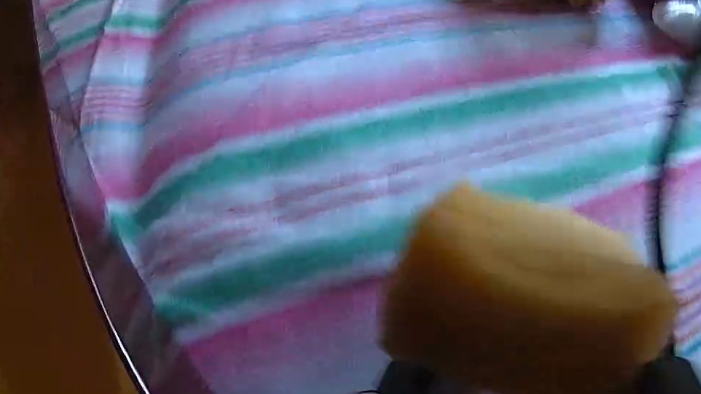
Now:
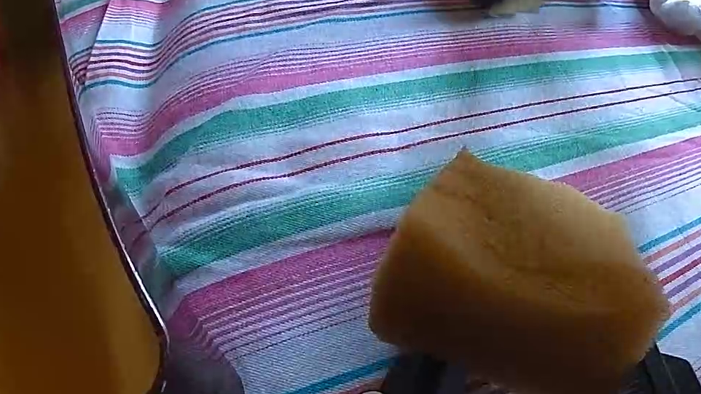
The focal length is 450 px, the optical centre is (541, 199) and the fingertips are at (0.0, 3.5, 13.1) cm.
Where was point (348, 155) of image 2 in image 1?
[339, 198]
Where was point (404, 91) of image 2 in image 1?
[395, 126]
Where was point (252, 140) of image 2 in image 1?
[243, 183]
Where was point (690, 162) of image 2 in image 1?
[698, 184]
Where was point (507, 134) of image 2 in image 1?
[506, 169]
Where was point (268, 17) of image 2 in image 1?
[256, 50]
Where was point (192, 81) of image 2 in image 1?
[182, 121]
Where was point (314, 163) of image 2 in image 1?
[305, 207]
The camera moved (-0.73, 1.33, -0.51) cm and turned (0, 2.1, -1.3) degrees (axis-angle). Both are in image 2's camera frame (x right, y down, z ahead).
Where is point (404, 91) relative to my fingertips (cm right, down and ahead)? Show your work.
Same point in image 1: (395, 126)
Lens distortion: small
Corrected for the turn = (395, 126) rotated by (0, -2.1, 1.3) degrees = (378, 122)
Shift in y = 122 - 91 = 31 px
Pixels from centre = 122 - 199 = -77 px
Depth = (focal length · move down - pixels from centre · move ahead) / shift = (450 · 1.33 - (-77) · (-0.51)) / 31 = (598.5 - 39.27) / 31 = 559.23 / 31 = 18.0 cm
Right of the camera ≈ -5.8 cm
Down from the camera ≈ -4.6 cm
From the fingertips = (right, down, depth) - fingertips = (-5.8, -4.6, 18.0) - (0.0, 3.5, 13.1) = (-5.8, -8.1, 4.9) cm
Would the fingertips close on that exact spot? no
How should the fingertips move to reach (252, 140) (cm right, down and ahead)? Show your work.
Same point in image 1: (243, 183)
Lens distortion: too large to triangulate
Depth by eye ≈ 13.5 cm
Right of the camera ≈ -10.3 cm
Down from the camera ≈ -2.1 cm
From the fingertips = (right, down, depth) - fingertips = (-10.3, -2.1, 13.5) - (0.0, 3.5, 13.1) = (-10.3, -5.6, 0.4) cm
Would the fingertips close on that exact spot? no
